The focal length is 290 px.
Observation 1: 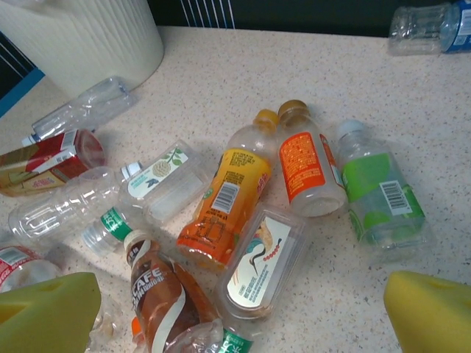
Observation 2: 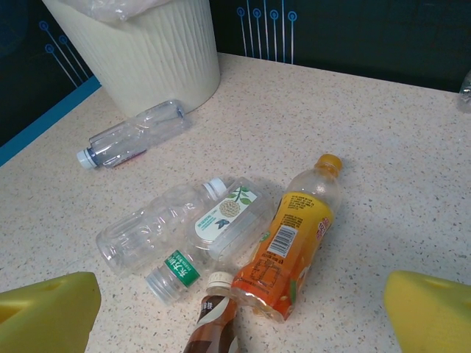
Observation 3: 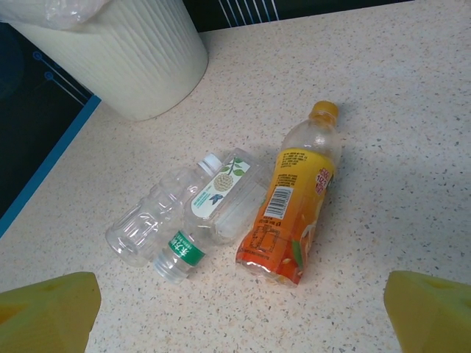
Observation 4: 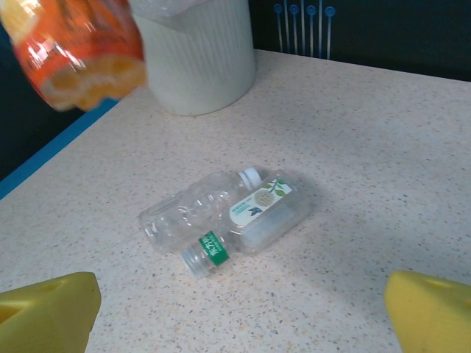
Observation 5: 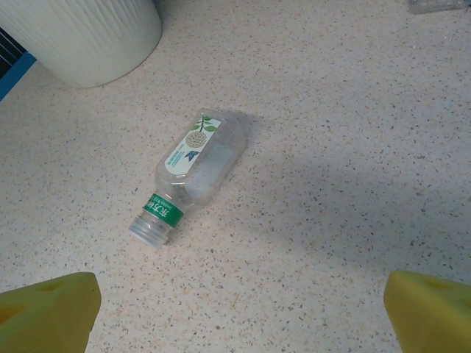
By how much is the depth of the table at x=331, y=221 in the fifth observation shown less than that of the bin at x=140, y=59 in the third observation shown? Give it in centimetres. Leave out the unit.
14.5

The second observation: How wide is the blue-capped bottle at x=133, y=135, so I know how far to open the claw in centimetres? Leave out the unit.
5.7

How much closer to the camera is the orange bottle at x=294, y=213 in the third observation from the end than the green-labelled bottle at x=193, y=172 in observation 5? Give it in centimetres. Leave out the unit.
4.6

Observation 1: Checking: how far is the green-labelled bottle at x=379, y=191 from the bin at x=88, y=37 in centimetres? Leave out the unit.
45.1

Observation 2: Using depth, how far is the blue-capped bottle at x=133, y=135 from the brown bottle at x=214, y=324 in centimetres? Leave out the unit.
31.7

